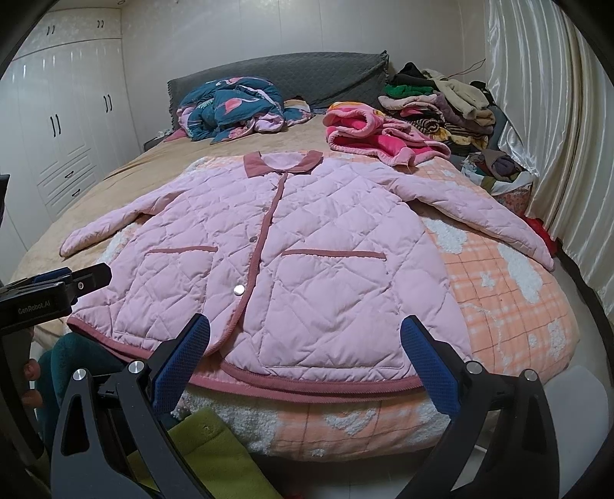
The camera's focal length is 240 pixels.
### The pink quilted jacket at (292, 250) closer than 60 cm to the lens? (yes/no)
Yes.

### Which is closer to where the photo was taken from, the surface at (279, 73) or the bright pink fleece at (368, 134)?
The bright pink fleece at (368, 134) is closer to the camera.

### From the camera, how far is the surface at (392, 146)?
68.6 cm.

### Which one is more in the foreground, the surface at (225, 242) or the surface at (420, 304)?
Looks like the surface at (420, 304).

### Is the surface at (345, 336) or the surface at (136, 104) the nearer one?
The surface at (345, 336) is nearer.

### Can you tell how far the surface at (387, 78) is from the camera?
About 161.4 cm from the camera.

